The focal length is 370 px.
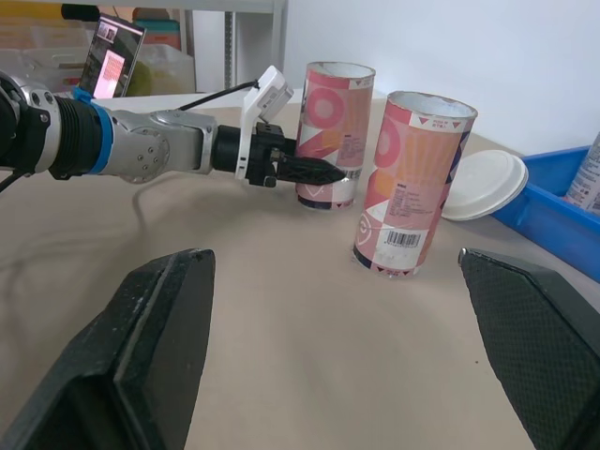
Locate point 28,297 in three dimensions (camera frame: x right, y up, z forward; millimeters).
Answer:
(-197, -51, 262)

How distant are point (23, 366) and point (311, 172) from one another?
273mm

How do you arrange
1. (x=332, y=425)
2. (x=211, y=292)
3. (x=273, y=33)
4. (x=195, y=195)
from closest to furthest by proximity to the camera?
(x=211, y=292)
(x=332, y=425)
(x=195, y=195)
(x=273, y=33)

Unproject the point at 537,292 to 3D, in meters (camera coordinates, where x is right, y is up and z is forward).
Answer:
(0.045, -0.013, 0.070)

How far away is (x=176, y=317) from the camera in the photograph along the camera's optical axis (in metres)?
0.067

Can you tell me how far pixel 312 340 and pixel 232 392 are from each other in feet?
0.217

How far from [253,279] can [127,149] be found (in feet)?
0.506

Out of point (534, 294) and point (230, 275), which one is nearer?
point (534, 294)

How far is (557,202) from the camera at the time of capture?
37.0cm

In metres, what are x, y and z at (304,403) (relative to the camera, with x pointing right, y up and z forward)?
(0.001, -0.106, 0.219)

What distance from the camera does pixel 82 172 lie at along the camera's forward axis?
0.990 ft

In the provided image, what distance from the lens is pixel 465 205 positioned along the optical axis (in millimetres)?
408

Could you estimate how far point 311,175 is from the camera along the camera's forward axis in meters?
0.377

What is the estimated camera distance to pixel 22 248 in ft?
0.987

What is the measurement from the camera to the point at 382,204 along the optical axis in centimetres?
30.3

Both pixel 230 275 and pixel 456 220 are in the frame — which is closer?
pixel 230 275

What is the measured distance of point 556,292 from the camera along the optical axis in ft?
0.229

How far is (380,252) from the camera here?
0.323 metres

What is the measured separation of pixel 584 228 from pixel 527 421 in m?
0.375

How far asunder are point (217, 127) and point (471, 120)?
23.5 centimetres

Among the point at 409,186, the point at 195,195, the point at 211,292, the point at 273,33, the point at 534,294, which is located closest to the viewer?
the point at 534,294

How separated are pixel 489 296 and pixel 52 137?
11.80 inches

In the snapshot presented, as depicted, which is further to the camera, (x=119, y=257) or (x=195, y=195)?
(x=195, y=195)
